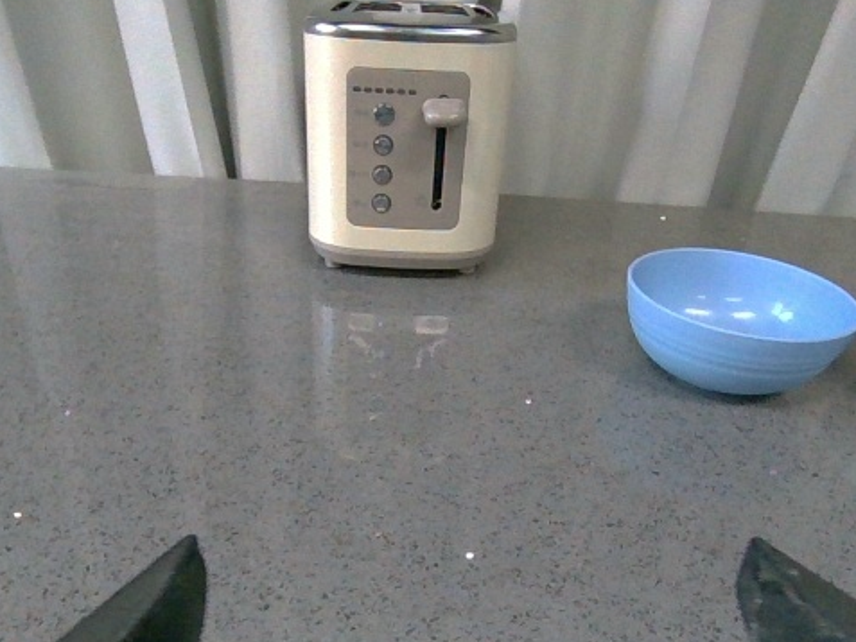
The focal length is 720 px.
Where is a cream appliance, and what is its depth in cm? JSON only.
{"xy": [408, 78], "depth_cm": 48.3}
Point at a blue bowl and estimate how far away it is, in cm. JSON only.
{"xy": [727, 348], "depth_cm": 38.4}
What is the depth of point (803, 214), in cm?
77.2
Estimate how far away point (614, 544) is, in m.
0.319
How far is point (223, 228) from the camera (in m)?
0.664
